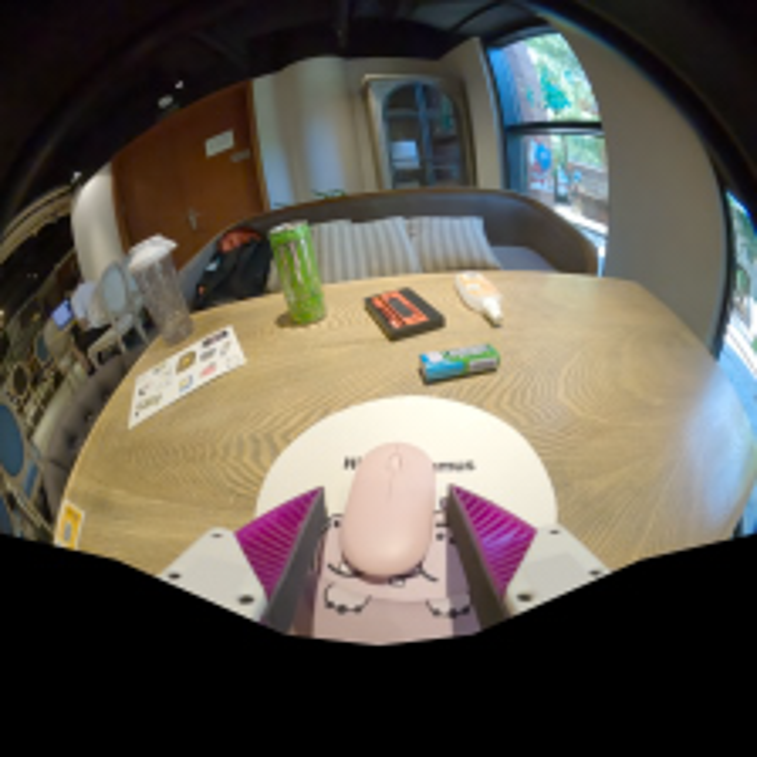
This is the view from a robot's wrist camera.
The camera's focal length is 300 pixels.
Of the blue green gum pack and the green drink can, the green drink can is taller.
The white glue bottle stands 2.3 cm high.
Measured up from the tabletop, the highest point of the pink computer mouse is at 3.0 cm.
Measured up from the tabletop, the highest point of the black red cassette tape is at 1.5 cm.
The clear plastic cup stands 19.7 cm high.
